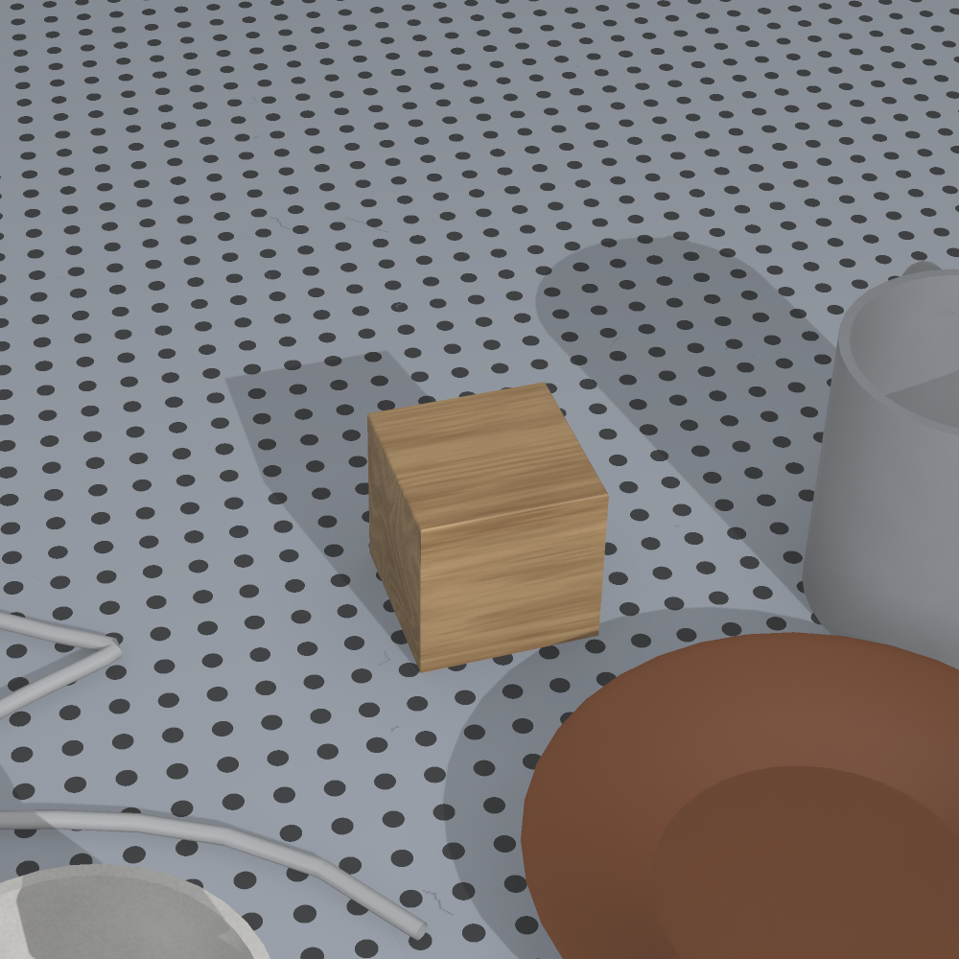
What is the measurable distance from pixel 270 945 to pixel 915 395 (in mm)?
248

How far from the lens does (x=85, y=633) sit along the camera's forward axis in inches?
23.90

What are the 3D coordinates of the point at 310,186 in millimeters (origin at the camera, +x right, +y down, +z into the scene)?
(-62, -108, 798)

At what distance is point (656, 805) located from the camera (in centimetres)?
56.0

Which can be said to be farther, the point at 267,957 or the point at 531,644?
the point at 531,644

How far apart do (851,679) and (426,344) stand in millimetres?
208

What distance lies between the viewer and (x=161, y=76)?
0.859m

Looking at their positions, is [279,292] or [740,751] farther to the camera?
[279,292]

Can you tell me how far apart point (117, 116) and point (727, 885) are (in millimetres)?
428

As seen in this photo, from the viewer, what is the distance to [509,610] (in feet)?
1.966

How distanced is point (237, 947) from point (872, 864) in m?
0.186

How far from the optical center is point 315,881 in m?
0.546

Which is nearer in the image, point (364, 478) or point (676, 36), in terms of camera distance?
point (364, 478)

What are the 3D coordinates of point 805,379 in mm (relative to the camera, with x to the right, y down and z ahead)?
(107, -33, 713)

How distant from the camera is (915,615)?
59.3 cm

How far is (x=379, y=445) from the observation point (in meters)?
0.601

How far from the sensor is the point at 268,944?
0.531m
